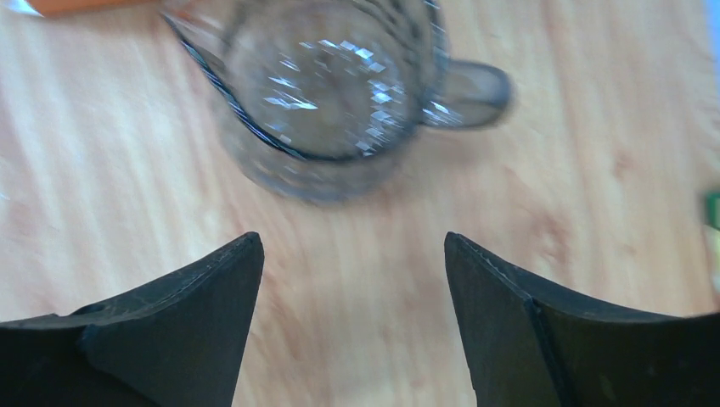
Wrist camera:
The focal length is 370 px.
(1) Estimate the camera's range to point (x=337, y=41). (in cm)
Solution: roughly 21.1 cm
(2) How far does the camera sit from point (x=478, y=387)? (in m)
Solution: roughly 0.112 m
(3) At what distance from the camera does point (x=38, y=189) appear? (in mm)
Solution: roughly 189 mm
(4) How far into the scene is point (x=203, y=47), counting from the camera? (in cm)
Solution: roughly 19.9 cm
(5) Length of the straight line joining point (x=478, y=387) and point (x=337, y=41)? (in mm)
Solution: roughly 187 mm
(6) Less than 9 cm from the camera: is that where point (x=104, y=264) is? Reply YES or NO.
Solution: NO
